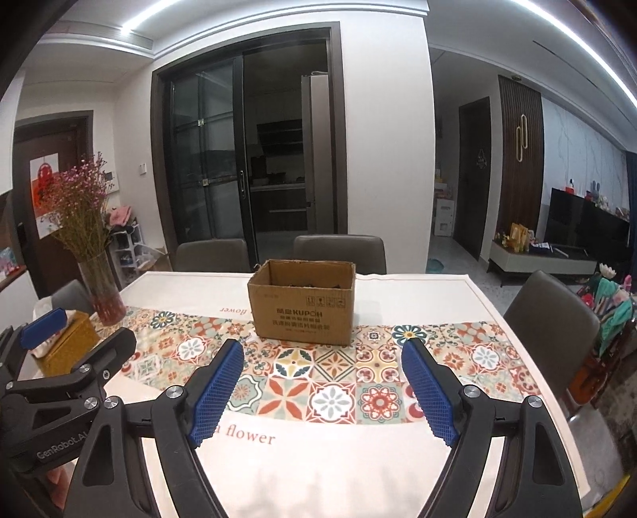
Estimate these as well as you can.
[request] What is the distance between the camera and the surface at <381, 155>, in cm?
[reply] ~140.7cm.
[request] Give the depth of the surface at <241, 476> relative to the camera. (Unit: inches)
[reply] ~10.8in.
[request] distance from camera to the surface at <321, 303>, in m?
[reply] ~0.508m.
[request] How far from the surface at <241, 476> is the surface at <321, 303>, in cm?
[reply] ~37.2cm.
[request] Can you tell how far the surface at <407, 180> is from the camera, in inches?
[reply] ~57.3in.
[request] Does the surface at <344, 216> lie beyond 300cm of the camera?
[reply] No.
